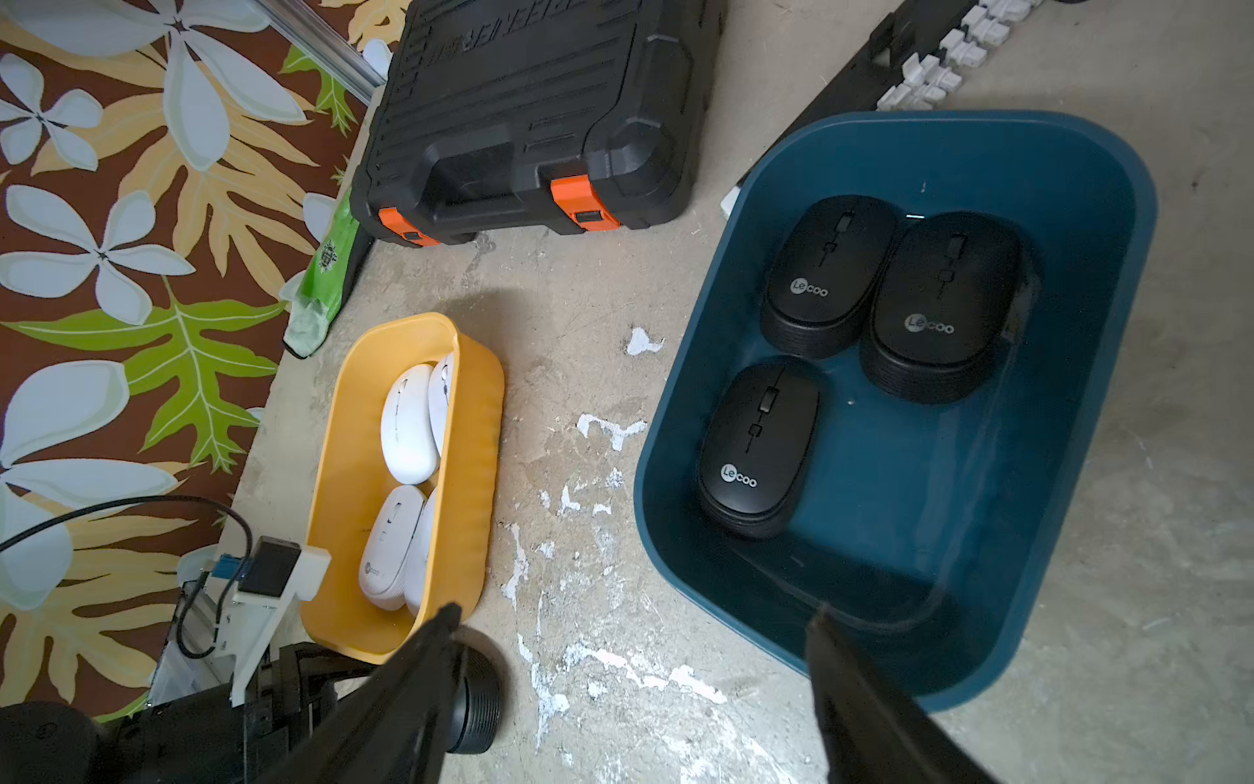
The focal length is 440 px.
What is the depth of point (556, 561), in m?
0.330
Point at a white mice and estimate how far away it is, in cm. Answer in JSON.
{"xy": [389, 545], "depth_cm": 37.5}
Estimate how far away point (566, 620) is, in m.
0.315
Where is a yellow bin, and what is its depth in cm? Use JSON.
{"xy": [359, 630], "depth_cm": 35.4}
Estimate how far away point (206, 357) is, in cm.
58.7
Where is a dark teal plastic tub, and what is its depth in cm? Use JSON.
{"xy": [921, 537], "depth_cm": 22.5}
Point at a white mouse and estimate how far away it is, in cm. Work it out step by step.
Position in the image: (411, 455)
Edges: (404, 373), (413, 483)
Span in the image = √((413 − 404)² + (483 − 373)²) = 110 px
Actual span ≈ 10.0 cm
Depth = focal length × actual span ÷ span in the image = 440 × 10.0 ÷ 110 = 40.0 cm
